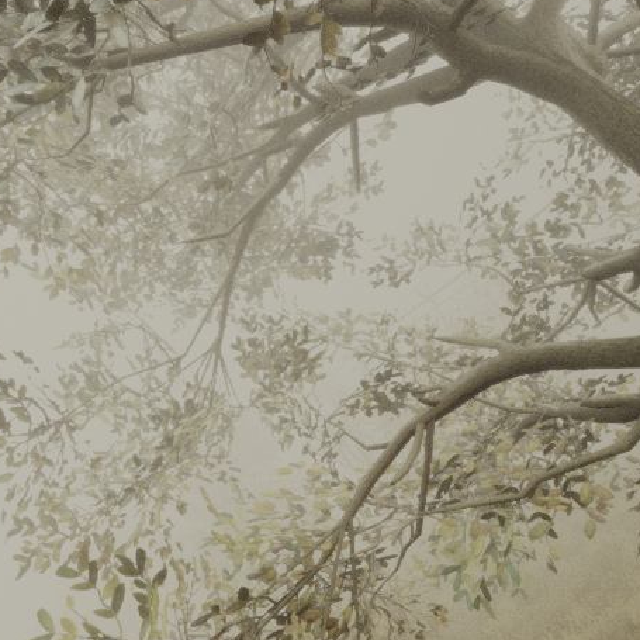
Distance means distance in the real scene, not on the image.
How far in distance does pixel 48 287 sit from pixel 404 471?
5115 millimetres

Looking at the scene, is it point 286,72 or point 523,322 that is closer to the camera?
point 286,72

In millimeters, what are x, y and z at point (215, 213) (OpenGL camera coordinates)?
(-1603, 1609, -6609)

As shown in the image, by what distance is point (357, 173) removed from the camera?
227 inches

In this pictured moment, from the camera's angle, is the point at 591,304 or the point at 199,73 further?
the point at 199,73

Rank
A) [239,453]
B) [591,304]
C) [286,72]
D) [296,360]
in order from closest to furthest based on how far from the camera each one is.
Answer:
[286,72] → [296,360] → [591,304] → [239,453]

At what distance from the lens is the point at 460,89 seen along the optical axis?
11.6 feet

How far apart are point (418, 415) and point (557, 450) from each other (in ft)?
5.04

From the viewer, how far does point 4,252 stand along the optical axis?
3.77 metres

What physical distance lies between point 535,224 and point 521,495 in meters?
4.50

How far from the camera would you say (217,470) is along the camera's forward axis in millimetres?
34384

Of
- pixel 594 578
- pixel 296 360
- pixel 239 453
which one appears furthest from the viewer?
pixel 239 453

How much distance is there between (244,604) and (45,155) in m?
4.81

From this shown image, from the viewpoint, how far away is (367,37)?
124 inches

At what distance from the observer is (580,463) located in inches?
150

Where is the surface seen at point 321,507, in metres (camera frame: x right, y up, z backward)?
(-0.02, -1.74, -4.22)

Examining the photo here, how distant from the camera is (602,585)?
10075 millimetres

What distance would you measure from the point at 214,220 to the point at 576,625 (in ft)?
31.2

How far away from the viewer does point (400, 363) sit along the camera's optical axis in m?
5.91

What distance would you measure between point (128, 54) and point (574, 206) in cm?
682

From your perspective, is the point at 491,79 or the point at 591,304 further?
the point at 591,304

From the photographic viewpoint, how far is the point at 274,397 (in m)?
6.21

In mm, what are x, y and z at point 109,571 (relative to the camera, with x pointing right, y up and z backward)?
(-2561, -3021, -5185)
